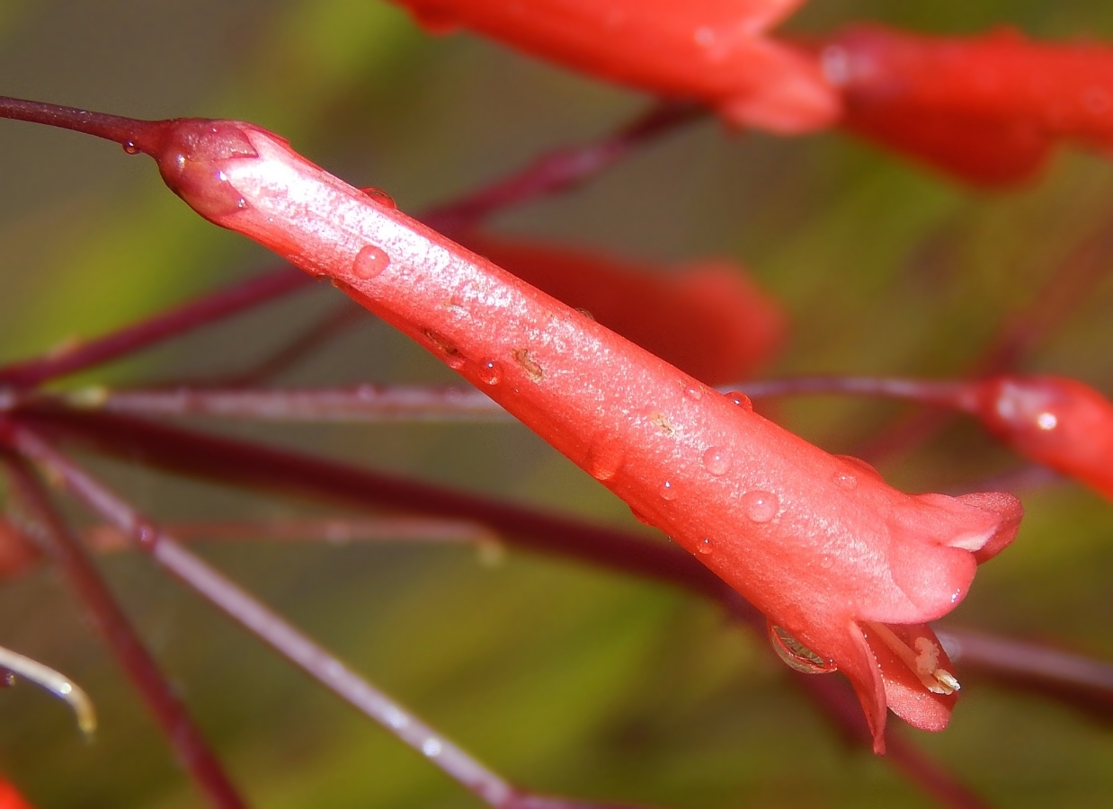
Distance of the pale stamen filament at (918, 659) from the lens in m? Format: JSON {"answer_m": 0.047}
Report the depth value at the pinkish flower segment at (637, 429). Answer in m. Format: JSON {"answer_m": 0.045}
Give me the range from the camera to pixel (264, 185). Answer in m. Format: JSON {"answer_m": 0.045}
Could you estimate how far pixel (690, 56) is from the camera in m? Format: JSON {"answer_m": 0.062}
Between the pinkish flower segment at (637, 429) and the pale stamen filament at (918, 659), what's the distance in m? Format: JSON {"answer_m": 0.010}
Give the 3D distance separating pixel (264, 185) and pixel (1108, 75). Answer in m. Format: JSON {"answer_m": 0.033}
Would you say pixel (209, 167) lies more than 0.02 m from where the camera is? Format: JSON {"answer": true}
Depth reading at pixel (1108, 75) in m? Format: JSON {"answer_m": 0.064}
